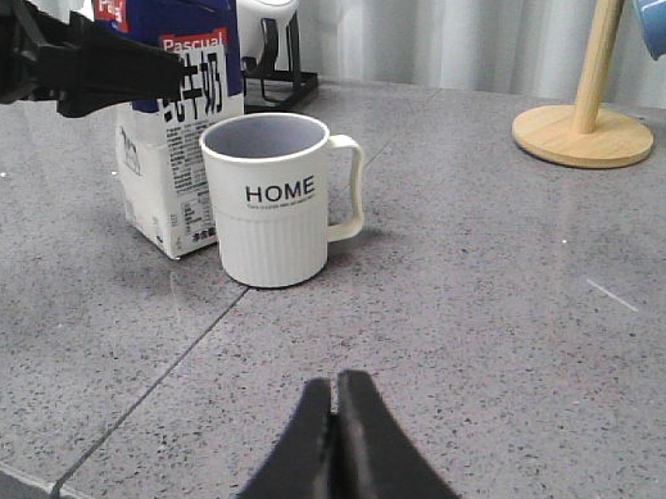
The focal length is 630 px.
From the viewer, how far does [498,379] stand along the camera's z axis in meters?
0.35

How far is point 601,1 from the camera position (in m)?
0.55

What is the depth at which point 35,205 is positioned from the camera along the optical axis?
53.5 cm

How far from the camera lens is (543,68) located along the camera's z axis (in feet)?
2.43

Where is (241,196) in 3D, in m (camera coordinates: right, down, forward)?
(-0.056, -0.032, 0.385)

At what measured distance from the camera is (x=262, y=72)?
25.59 inches

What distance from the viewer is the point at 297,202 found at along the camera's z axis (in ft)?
1.28

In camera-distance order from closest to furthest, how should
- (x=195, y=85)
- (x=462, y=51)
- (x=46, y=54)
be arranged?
1. (x=46, y=54)
2. (x=195, y=85)
3. (x=462, y=51)

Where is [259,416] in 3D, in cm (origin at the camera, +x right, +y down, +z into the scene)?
(-3.8, 8.7, 33.0)

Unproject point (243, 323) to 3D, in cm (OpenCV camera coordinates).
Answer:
(-5.6, 4.7, 39.5)

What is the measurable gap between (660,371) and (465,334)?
0.11 meters

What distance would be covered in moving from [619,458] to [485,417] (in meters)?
0.06

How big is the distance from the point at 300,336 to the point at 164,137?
15.4 cm

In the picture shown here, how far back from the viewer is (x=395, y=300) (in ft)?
1.35

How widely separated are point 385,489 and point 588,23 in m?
0.72

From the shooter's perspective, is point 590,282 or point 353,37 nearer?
point 590,282

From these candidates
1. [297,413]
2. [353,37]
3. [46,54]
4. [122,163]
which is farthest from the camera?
[353,37]

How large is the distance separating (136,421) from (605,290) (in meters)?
0.30

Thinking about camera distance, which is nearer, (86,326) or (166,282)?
(86,326)

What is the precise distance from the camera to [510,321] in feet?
1.28

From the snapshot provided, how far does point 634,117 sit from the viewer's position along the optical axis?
672mm

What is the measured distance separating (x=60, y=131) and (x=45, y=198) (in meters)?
0.16

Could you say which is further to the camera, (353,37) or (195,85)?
(353,37)
